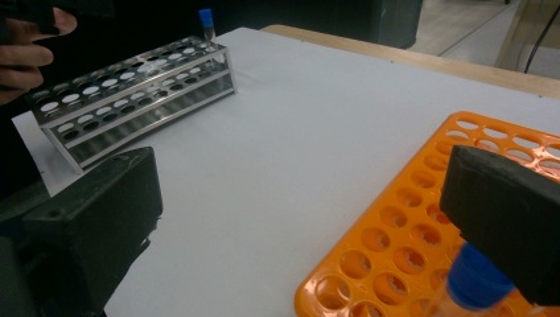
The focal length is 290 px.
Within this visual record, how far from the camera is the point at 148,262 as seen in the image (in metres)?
0.244

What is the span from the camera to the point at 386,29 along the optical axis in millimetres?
1667

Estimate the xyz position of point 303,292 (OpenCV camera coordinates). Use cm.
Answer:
(1.3, 7.6, 16.2)

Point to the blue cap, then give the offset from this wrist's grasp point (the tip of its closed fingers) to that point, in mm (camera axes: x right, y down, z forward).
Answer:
(477, 280), offset (48, 28, -31)

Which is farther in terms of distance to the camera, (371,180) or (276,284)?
(371,180)

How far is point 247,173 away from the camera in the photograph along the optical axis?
312mm

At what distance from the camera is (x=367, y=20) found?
153.0cm

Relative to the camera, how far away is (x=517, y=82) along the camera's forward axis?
0.420 m

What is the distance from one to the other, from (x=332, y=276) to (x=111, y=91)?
1.064ft

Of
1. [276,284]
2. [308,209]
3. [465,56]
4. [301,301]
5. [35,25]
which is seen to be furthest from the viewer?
[465,56]

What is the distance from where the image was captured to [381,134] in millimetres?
338

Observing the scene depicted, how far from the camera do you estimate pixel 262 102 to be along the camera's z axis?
422 mm

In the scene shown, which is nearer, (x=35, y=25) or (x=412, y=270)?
(x=412, y=270)

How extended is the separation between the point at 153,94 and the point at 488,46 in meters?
2.436

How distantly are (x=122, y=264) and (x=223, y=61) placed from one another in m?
0.400

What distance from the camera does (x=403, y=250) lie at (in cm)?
17.6

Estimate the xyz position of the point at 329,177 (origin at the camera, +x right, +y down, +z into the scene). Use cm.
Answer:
(5.1, 2.0, 29.4)

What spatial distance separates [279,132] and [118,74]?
0.740 feet
